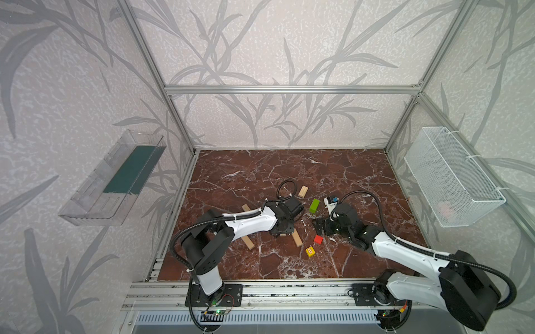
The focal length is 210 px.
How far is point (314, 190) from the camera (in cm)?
105.8
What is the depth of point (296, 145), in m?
1.270
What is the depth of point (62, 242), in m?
0.542
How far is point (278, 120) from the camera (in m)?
1.134
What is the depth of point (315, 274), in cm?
80.3
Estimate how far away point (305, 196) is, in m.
1.033
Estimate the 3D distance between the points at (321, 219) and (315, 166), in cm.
43.8
